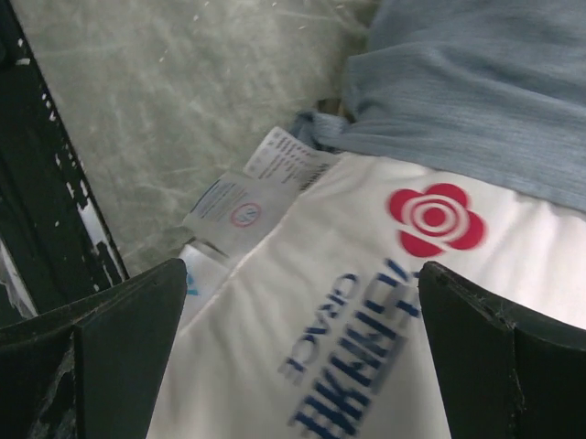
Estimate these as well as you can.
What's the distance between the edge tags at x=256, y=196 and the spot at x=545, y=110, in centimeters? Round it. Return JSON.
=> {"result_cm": 16}
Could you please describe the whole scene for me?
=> Two dark gripper fingers reach in from the bottom corners over a white piece of fabric printed with a red flower shape and purple lettering. Small tags stick out along its left side, and a grey-blue cloth lies at the upper right. A greyish-green surface is visible behind them, with a black item edged in white stitch-like marks on the left.
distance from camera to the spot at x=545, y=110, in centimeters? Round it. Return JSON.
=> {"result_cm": 18}
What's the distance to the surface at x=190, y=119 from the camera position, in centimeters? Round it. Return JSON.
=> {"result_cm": 32}
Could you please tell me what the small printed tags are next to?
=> The small printed tags are next to the edge of the white fabric with the red and purple print.
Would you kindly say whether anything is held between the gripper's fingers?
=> The gripper's fingers are spread wide apart and do not appear to be gripping anything, though they are over or close to some fabric.
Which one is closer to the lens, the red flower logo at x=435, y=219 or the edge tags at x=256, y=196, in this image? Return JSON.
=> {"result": "red flower logo"}
